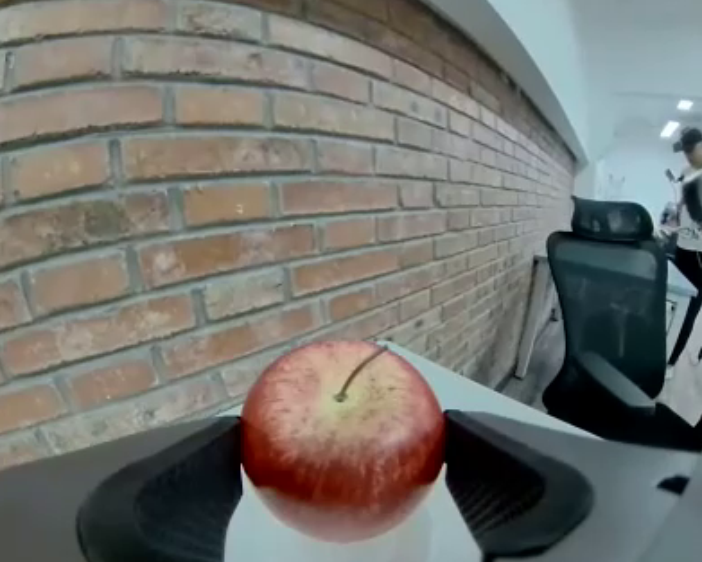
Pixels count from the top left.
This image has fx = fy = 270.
Q1. Please tell me the depth of the surface at (219, 399) as seen from the camera.
A1. 327 mm

Q2. I need to know: is the red apple @ (342, 435) over 48 mm from the camera?
A2. Yes

Q3. Could you estimate how far the surface at (577, 131) is from the camera?
A3. 1192 mm

Q4. Could you estimate how far the surface at (131, 419) is from the camera?
A4. 250 mm

Q5. depth from camera for the surface at (415, 257)
A5. 554 mm

